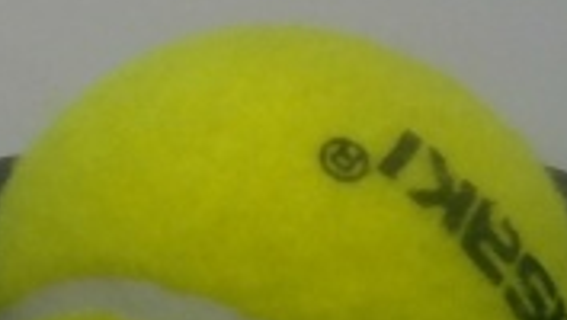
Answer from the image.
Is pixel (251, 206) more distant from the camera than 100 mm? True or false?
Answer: False.
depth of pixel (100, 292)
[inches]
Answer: Roughly 2 in.
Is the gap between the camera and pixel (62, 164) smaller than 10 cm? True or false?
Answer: True.
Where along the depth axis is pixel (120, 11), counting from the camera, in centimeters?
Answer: Roughly 19 cm.
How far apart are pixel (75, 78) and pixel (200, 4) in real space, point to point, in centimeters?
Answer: Roughly 4 cm.
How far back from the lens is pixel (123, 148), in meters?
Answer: Roughly 0.06 m.
